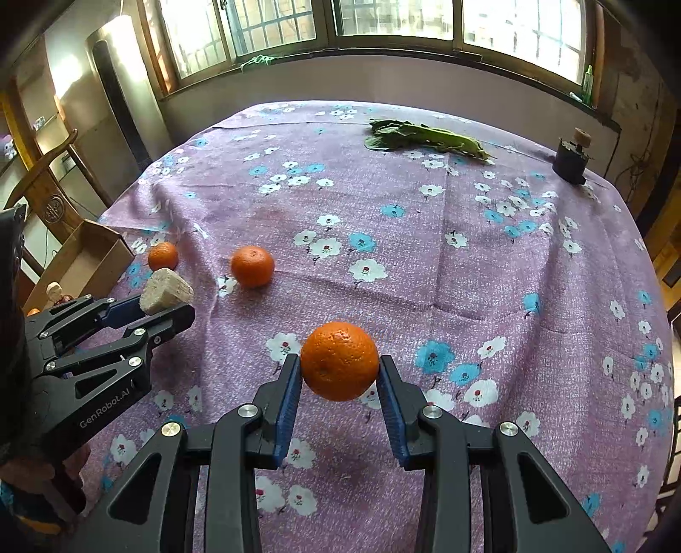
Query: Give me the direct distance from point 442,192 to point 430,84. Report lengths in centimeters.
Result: ~94.1 centimeters
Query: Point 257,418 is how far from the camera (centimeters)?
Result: Estimated at 7.2 centimeters.
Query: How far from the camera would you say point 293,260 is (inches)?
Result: Estimated at 8.5 inches.
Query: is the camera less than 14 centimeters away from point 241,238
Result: no
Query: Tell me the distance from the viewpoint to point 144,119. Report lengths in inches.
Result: Approximately 44.2 inches.
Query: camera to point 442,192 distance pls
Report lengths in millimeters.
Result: Around 251 millimeters.
